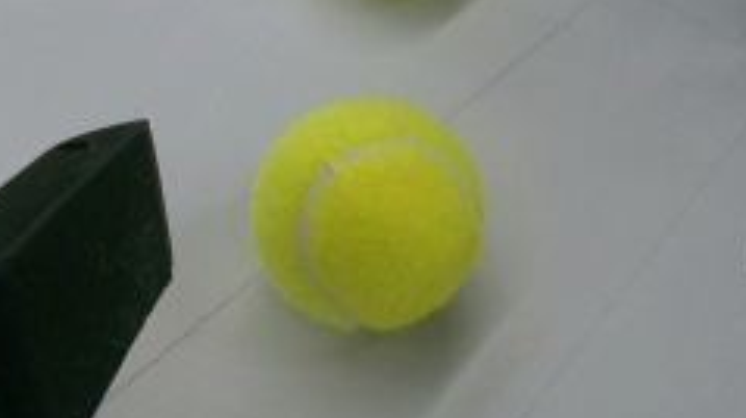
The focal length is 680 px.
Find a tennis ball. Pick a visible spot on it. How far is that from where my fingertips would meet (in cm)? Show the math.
Where the fingertips would meet: at (450, 182), depth ≈ 10.8 cm
Tennis ball: at (369, 194), depth ≈ 16.7 cm
Forward = object depth - fingertip depth = 16.7 - 10.8 = 5.9 cm
Right of the fingertips ≈ -1.7 cm
Down from the fingertips ≈ 0.0 cm
Straight-line distance = √(forward² + right² + down²) = √(5.9² + (-1.7)² + 0.0²) = 6.1 cm
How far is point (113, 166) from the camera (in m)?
0.082
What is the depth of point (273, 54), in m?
0.284
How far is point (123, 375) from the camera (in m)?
0.194
